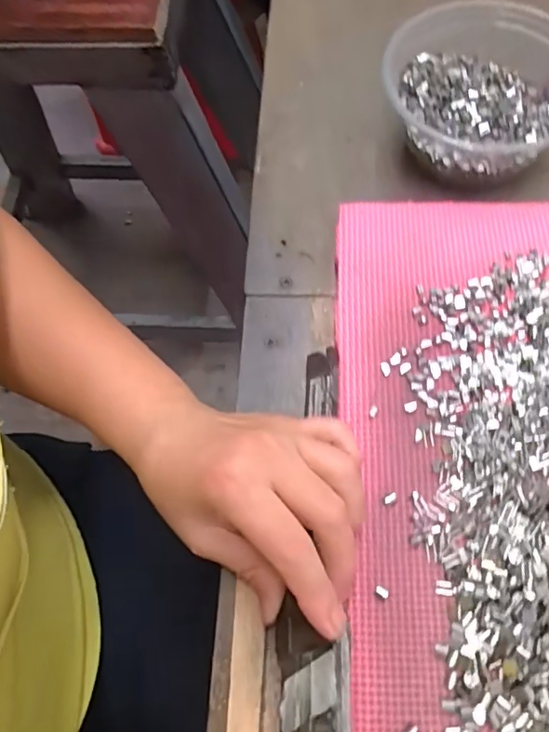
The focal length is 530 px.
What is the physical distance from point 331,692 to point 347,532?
2.78 inches

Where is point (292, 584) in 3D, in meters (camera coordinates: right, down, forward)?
(0.009, 0.093, 0.222)

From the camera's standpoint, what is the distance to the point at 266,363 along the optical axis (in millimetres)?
342

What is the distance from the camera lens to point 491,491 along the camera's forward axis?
0.876ft

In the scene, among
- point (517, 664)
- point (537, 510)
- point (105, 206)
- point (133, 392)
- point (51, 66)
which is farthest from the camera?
point (105, 206)

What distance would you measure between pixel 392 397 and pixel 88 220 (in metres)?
1.168

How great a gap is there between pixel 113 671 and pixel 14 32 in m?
0.602

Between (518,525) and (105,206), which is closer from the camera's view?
(518,525)

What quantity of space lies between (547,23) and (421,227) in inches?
7.13

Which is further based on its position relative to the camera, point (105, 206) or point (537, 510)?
point (105, 206)

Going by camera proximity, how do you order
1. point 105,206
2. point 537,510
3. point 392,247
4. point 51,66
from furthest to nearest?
1. point 105,206
2. point 51,66
3. point 392,247
4. point 537,510

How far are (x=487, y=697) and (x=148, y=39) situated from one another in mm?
602

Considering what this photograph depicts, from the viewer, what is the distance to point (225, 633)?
0.893 ft

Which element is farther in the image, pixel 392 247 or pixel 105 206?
pixel 105 206

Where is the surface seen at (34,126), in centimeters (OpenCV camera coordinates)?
(-46.2, -46.6, 108.8)

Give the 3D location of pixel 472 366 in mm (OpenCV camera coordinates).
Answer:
(116, 1, 298)

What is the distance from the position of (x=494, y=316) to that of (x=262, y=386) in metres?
0.149

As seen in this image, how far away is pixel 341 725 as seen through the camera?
22.8 centimetres

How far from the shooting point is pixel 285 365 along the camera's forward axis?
340 mm

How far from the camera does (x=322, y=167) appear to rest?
1.261 ft

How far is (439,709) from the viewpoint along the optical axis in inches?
9.25

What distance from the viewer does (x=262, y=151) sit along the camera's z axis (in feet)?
1.316

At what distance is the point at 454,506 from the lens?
26.9 centimetres
